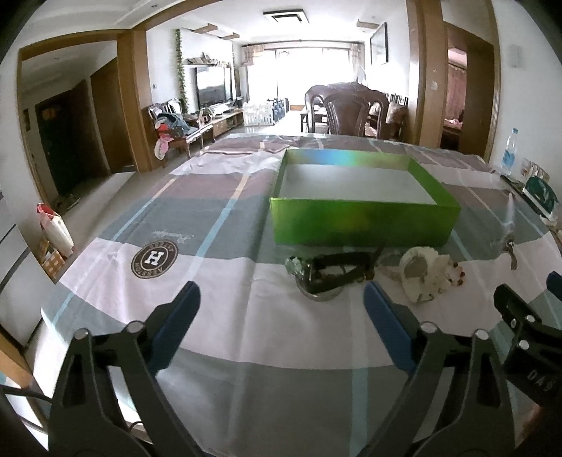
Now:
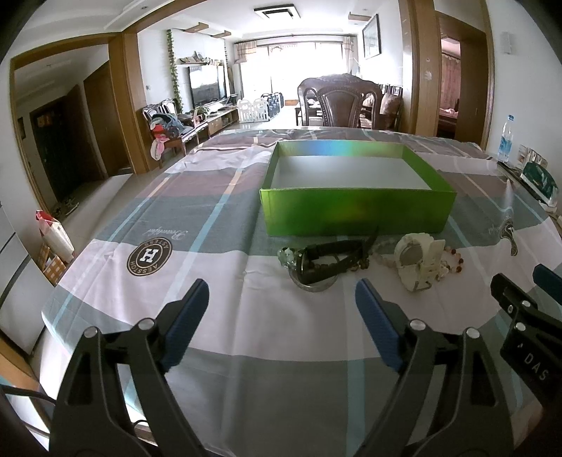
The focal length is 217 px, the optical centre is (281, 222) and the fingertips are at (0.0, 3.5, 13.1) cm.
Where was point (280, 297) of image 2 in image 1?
[287, 306]
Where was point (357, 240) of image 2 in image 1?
[364, 252]
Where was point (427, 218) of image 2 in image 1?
[431, 232]
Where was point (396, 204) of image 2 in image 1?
[402, 216]
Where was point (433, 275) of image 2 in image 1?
[436, 287]
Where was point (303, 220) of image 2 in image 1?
[310, 229]
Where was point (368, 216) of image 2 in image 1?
[374, 227]
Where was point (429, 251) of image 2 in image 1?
[434, 265]
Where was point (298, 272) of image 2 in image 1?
[305, 281]
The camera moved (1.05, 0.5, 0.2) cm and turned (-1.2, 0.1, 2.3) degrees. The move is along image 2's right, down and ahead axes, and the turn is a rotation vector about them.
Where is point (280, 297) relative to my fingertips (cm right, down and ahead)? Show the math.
Same point in image 1: (287, 306)
Lens distortion: small
Without the rotation = (287, 306) rotated by (1.2, -0.1, -2.3) degrees = (290, 301)
Parallax in x = 290 − 280 = 10 px
Pixels from centre = 290 − 281 = 9 px
Depth = (focal length × move right − pixels from centre × move ahead) ÷ parallax = (217 × 1.05 − 9 × 0.2) ÷ 10 = (227.85 − 1.8) ÷ 10 = 226.05 ÷ 10 = 22.6 cm
Right of the camera ≈ 0.0 cm
Down from the camera ≈ 8.1 cm
Offset = (right, down, depth) − fingertips = (0.0, 8.1, 22.6) − (0.0, 3.5, 13.1) = (0.0, 4.6, 9.5) cm
Between the fingers? no
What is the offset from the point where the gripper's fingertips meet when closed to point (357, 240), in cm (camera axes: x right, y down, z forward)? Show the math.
Same point in image 1: (364, 252)
Lens distortion: small
Without the rotation = (364, 252) rotated by (1.2, -0.1, -2.3) degrees = (364, 244)
Parallax in x = 364 − 357 = 7 px, too small to triangulate
Depth ≈ 24.5 cm
Right of the camera ≈ 9.1 cm
Down from the camera ≈ 2.1 cm
Offset = (right, down, depth) − fingertips = (9.1, 2.1, 24.5) − (0.0, 3.5, 13.1) = (9.1, -1.4, 11.4) cm
Between the fingers? no
